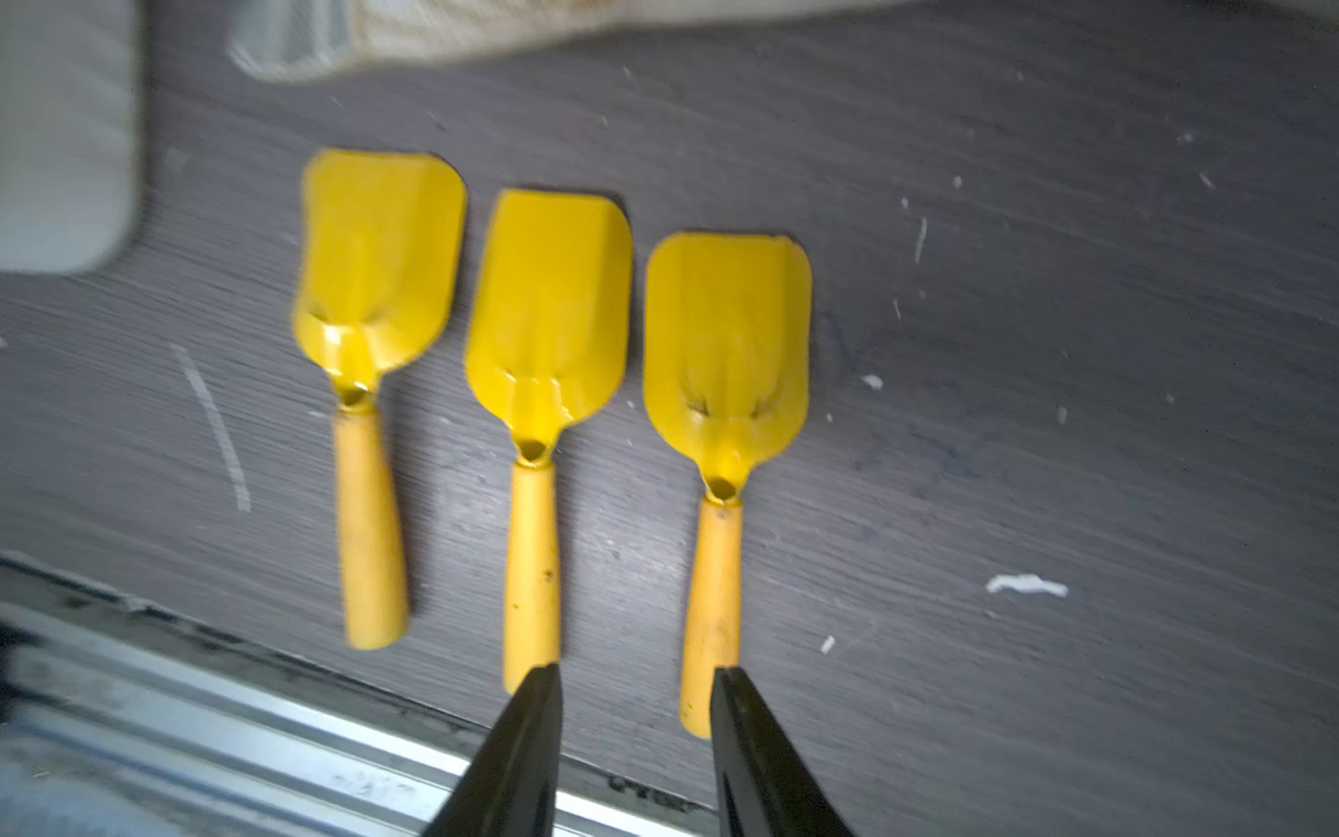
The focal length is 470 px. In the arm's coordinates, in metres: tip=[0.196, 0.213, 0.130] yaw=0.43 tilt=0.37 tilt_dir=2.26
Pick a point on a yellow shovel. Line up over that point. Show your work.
Yellow shovel: pixel (383, 201)
Where the gripper would land: (679, 511)
Offset right in the image ≈ -0.119 m
Offset up in the image ≈ 0.122 m
Image right, in the arm's axes = (cos(yaw), sin(yaw)) = (cos(0.43), sin(0.43)) = (0.909, 0.417)
Image up, in the arm's axes = (-sin(yaw), cos(yaw)) = (-0.417, 0.909)
Move = offset right · image right + offset up · image up = -0.119 · (0.909, 0.417) + 0.122 · (-0.417, 0.909) = (-0.159, 0.061) m
Target = tip + move = (0.196, 0.213) + (-0.159, 0.061) = (0.037, 0.274) m
Length of the move = √((-0.159)² + 0.061²) = 0.170 m
Lined up before the move (within 0.02 m)? 0.170 ≥ 0.02, so no
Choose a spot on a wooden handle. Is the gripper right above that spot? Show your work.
Wooden handle: pixel (713, 600)
Where the gripper would land: (679, 511)
Offset right in the image ≈ 0.015 m
Offset up in the image ≈ -0.025 m
Image right, in the arm's axes = (cos(yaw), sin(yaw)) = (cos(0.43), sin(0.43)) = (0.909, 0.417)
Image up, in the arm's axes = (-sin(yaw), cos(yaw)) = (-0.417, 0.909)
Move = offset right · image right + offset up · image up = 0.015 · (0.909, 0.417) + (-0.025) · (-0.417, 0.909) = (0.024, -0.016) m
Target = tip + move = (0.196, 0.213) + (0.024, -0.016) = (0.220, 0.197) m
Length of the move = √(0.024² + (-0.016)²) = 0.029 m
Lined up (within 0.02 m)? 0.029 ≥ 0.02, so no
